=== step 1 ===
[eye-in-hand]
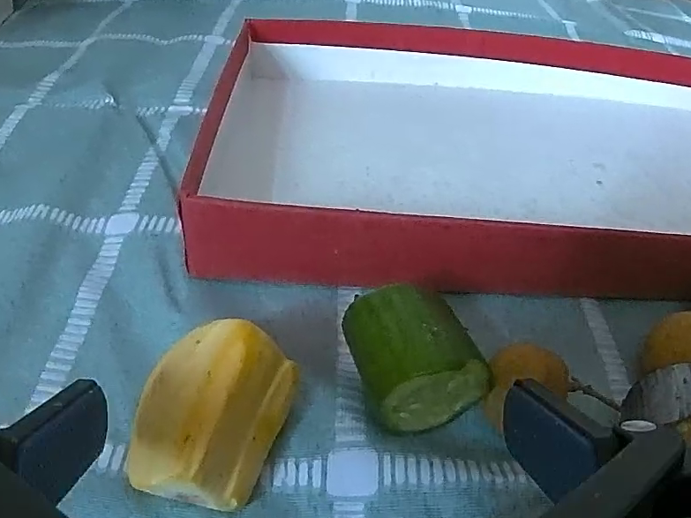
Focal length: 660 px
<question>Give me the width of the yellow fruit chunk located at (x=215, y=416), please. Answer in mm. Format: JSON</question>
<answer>{"result_mm": 37}</answer>
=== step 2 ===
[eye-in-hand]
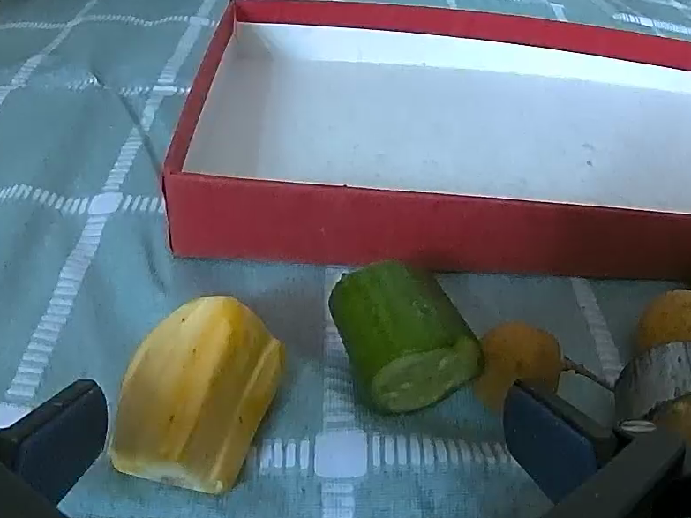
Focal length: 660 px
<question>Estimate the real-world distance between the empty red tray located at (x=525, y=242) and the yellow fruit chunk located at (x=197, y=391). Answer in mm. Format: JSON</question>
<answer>{"result_mm": 121}</answer>
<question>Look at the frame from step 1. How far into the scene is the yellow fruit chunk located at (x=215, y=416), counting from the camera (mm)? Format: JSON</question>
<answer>{"result_mm": 151}</answer>
